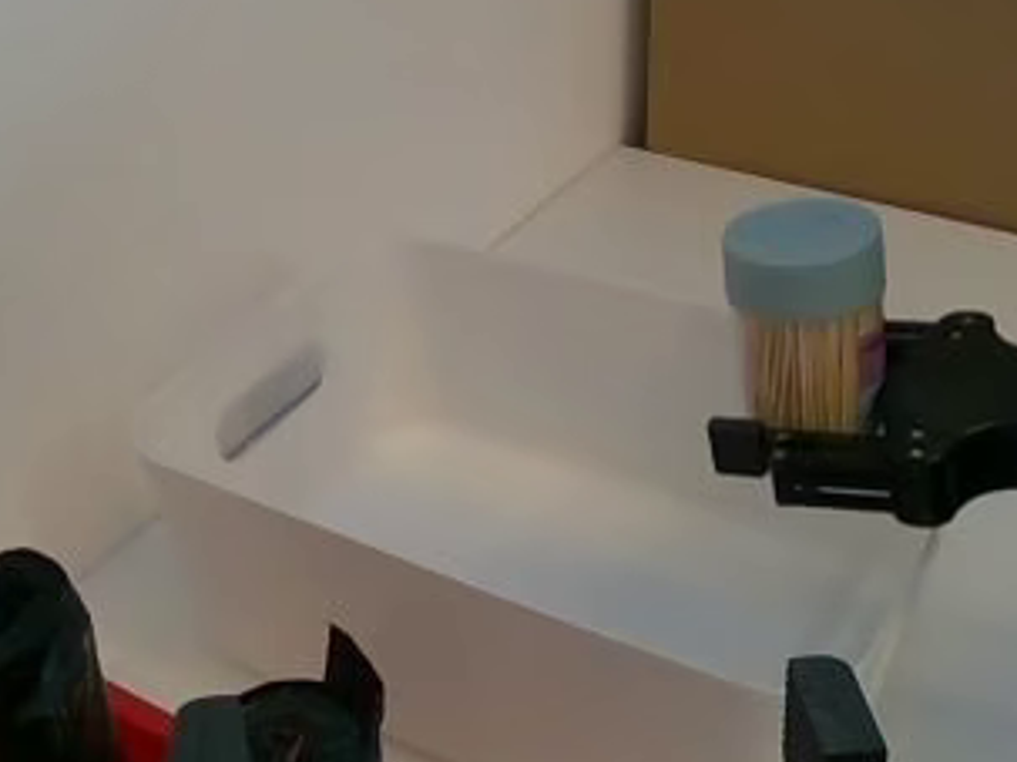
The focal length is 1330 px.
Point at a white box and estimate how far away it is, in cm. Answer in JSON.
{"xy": [444, 458], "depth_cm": 67.0}
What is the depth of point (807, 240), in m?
0.413
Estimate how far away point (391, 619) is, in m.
0.476
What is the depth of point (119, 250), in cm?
59.0
